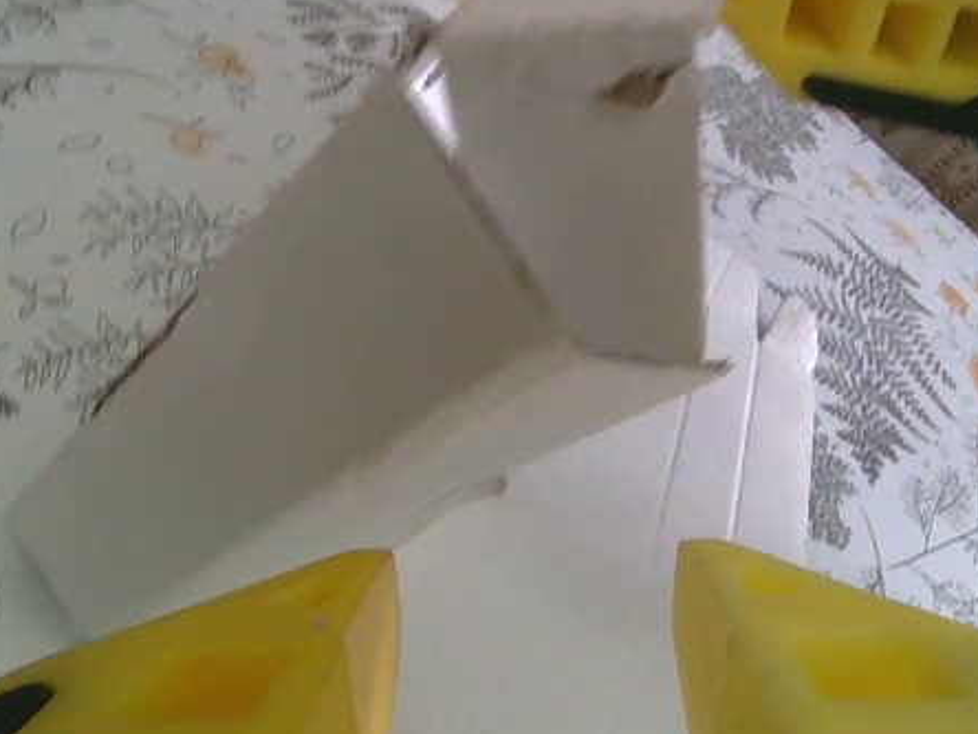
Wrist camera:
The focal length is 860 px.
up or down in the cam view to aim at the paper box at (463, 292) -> Up
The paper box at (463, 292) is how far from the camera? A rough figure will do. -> 9 cm
